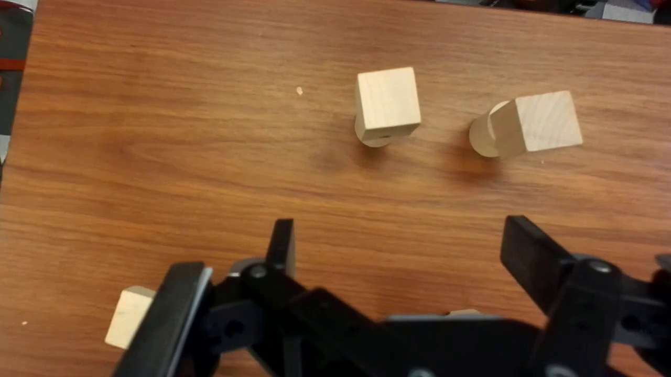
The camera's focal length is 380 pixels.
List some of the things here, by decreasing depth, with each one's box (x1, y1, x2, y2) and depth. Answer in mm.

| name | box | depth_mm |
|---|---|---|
| wooden cylinder | [469, 101, 510, 158] | 242 |
| wooden cylinder | [355, 114, 394, 148] | 228 |
| wooden cube | [105, 286, 155, 349] | 209 |
| wooden cube | [355, 67, 421, 147] | 201 |
| wooden cube | [470, 91, 583, 159] | 200 |

